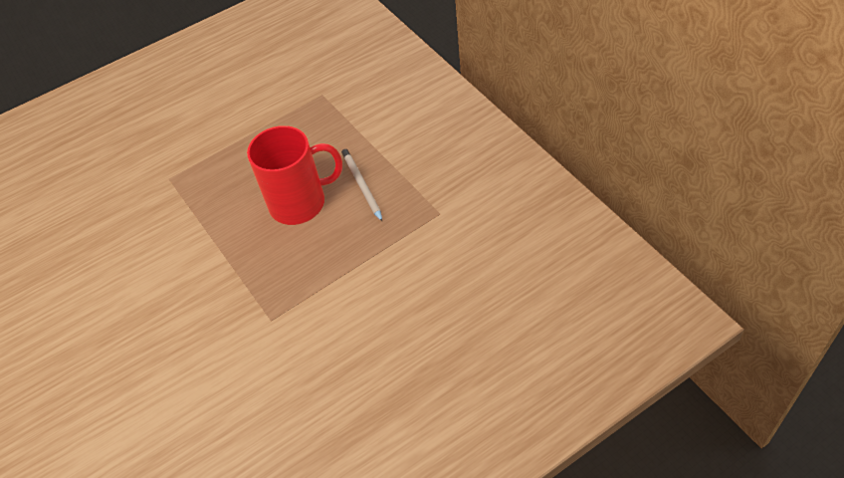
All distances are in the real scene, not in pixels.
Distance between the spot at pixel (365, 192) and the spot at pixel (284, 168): 140 millimeters
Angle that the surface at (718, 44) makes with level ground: 90°
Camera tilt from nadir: 37°
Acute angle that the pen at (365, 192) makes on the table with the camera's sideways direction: 66°
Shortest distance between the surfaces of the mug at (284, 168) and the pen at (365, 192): 32 millimeters
